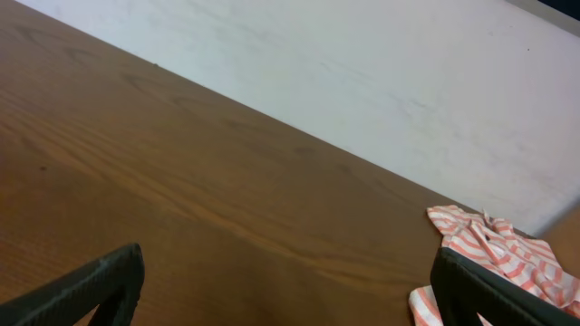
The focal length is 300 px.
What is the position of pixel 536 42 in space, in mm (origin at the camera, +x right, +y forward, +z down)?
(421, 491, -202)

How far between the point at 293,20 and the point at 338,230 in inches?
14.89

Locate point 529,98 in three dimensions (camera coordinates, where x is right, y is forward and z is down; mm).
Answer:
(443, 532, -116)

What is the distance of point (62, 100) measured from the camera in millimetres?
392

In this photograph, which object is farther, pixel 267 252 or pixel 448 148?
pixel 448 148

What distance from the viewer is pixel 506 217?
2.141 ft

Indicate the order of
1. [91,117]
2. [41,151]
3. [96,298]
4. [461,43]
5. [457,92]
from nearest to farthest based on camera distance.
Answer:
[96,298] → [41,151] → [91,117] → [461,43] → [457,92]

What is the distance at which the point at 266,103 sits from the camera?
613 millimetres

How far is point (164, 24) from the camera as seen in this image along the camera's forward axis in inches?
22.43

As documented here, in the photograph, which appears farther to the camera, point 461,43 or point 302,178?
point 461,43

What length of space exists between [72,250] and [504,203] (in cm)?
76.2

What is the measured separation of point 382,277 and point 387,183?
26.2 cm

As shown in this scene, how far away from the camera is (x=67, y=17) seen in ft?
1.943

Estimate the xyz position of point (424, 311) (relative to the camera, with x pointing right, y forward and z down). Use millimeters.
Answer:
(147, 312, 160)

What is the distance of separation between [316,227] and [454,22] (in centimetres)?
42.1

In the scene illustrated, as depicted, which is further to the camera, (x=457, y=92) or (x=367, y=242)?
(x=457, y=92)

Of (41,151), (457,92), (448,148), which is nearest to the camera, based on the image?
(41,151)

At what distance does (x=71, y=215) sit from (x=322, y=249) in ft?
0.864

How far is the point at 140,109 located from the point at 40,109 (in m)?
0.121

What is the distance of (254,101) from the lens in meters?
0.616

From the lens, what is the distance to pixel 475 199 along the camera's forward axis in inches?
25.30

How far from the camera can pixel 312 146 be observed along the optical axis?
0.588 m

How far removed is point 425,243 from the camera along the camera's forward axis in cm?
46.1
